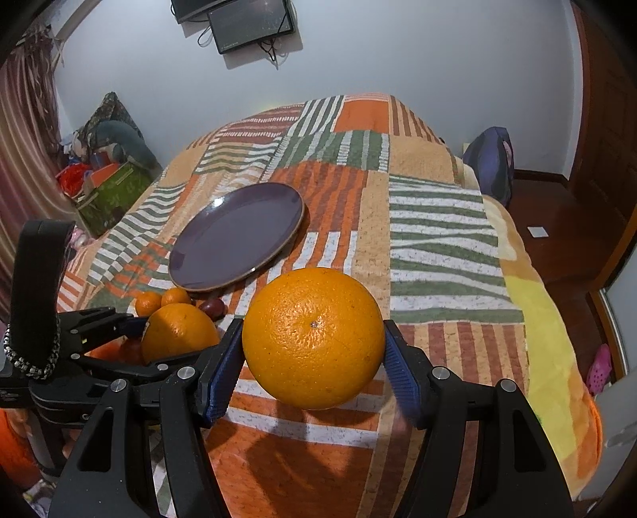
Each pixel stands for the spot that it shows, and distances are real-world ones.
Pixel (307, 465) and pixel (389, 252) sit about 18.3 centimetres from each other.
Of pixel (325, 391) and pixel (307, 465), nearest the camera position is pixel (325, 391).
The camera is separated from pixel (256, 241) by 28.4 centimetres.
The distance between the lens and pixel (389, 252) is 21.5 centimetres.
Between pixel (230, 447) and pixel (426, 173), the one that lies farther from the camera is pixel (426, 173).
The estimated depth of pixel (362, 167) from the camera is 37.9 centimetres.
